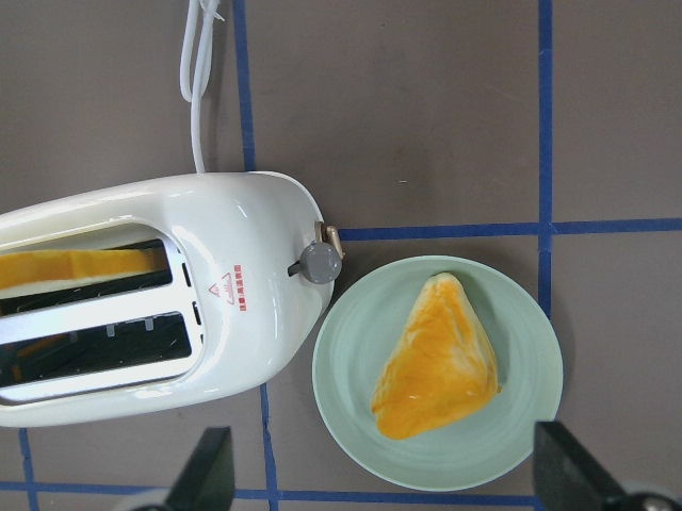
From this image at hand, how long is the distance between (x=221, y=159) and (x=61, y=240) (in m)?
0.17

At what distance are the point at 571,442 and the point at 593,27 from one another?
13.80 inches

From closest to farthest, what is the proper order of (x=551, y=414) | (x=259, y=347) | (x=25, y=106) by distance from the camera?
(x=259, y=347) < (x=551, y=414) < (x=25, y=106)

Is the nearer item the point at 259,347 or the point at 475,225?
the point at 259,347

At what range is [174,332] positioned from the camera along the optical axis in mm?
318

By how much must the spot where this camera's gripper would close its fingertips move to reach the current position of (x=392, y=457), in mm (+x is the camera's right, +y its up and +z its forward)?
(31, -115, 264)

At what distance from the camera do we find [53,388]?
0.29 metres

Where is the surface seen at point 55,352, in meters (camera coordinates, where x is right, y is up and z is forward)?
(-0.200, -0.068, 0.345)

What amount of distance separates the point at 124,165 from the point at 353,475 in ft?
1.12

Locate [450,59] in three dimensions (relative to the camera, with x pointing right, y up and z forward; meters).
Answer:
(0.083, 0.153, 0.385)

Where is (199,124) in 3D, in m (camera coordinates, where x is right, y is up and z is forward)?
(-0.120, 0.110, 0.414)

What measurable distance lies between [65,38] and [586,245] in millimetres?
464

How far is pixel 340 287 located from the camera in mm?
422

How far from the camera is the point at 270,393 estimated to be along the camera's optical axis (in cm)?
44.4

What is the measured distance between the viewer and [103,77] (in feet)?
1.37

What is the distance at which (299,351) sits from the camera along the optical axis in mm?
434

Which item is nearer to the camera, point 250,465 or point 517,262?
point 517,262

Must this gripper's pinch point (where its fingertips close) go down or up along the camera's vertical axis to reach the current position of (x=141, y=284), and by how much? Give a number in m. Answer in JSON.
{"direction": "up", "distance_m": 0.041}

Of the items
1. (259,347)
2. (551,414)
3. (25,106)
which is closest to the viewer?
(259,347)

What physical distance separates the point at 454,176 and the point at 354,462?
10.48 inches

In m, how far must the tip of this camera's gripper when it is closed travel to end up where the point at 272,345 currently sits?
0.12

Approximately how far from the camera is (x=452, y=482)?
1.361 ft

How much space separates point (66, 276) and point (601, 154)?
1.220 feet

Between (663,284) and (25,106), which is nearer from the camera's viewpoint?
(663,284)

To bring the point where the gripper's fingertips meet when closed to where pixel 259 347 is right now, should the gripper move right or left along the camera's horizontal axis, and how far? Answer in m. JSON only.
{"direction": "left", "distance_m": 0.057}

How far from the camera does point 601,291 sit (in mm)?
398

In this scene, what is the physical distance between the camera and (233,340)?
26.6 centimetres
